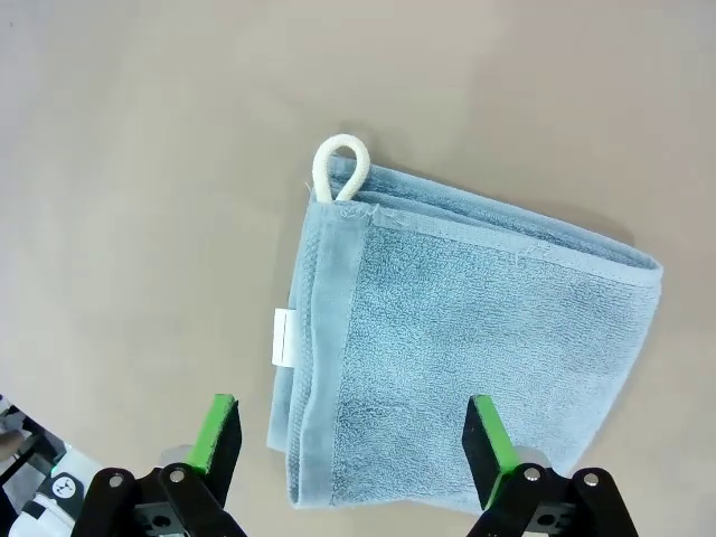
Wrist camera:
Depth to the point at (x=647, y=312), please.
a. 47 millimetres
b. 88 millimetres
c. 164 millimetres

c

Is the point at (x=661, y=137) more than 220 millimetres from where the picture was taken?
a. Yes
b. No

b

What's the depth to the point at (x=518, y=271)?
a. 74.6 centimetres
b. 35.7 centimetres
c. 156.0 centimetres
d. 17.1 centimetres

d

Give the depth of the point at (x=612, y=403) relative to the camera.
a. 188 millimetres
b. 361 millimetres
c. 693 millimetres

a

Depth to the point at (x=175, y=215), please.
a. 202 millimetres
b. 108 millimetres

a

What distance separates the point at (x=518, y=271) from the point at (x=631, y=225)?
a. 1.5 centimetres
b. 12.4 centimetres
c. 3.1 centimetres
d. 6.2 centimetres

d

